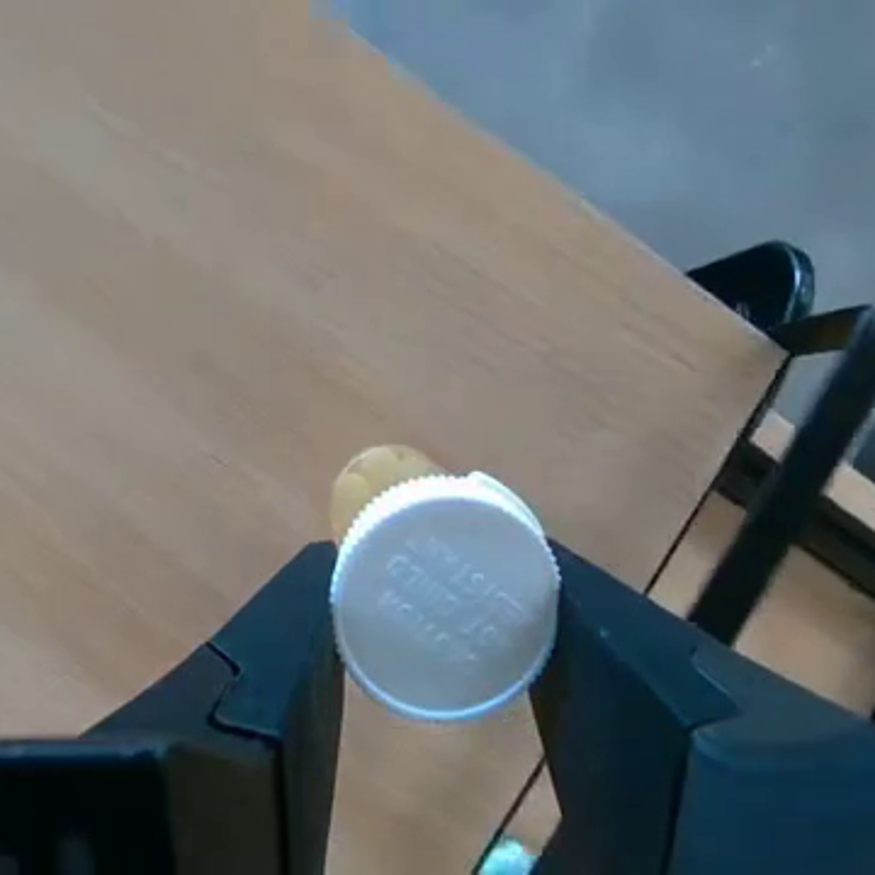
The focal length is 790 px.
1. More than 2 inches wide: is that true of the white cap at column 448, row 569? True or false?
false
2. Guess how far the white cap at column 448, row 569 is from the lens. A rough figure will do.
around 3 inches
